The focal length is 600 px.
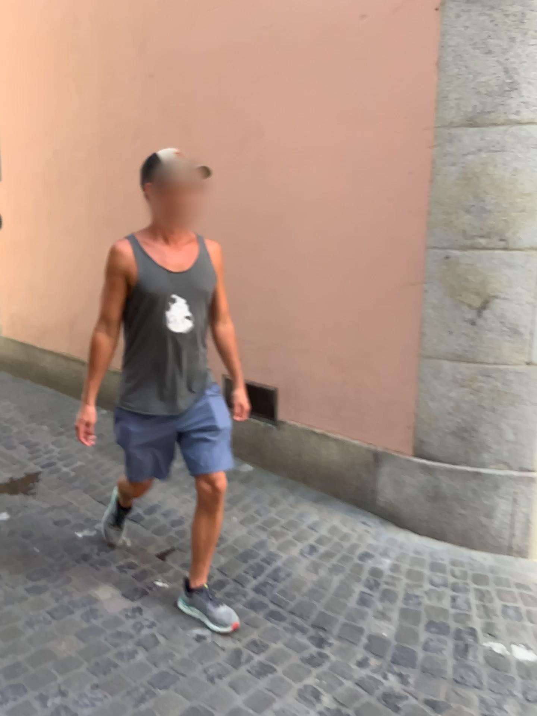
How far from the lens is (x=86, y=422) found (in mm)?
2287

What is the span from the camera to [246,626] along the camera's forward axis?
2373mm

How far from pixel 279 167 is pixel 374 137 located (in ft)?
1.98

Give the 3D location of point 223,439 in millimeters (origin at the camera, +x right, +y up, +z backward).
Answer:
(-184, -335, -2422)

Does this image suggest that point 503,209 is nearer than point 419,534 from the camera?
Yes

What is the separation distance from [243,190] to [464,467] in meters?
1.92

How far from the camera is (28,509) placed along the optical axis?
3303 mm

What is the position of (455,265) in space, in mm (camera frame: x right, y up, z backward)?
(832, 403, -2691)

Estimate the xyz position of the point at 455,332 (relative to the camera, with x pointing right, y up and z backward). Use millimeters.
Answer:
(851, 105, -2754)

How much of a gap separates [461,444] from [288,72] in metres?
2.06

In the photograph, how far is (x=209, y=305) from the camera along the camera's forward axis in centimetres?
246

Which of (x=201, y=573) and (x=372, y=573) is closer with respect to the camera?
(x=201, y=573)

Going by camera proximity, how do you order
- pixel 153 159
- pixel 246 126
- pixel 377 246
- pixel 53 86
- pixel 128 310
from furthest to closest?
pixel 53 86, pixel 246 126, pixel 377 246, pixel 128 310, pixel 153 159

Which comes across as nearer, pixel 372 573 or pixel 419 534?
pixel 372 573

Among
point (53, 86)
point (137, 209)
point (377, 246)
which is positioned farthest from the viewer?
point (53, 86)

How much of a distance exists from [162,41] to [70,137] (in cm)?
124

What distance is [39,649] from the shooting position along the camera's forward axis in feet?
7.15

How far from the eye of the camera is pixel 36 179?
4879mm

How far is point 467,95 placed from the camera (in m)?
2.53

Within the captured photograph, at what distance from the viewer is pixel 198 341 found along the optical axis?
7.88 ft

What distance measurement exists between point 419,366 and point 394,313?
28 centimetres

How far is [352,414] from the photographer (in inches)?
125

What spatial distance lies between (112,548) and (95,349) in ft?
3.75
